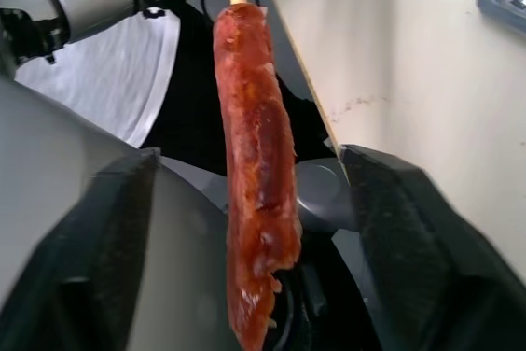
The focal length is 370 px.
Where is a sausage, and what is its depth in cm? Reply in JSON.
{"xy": [263, 229], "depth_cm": 8.9}
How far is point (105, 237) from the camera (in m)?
0.065
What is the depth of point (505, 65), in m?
0.181
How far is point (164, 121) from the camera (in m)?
0.591
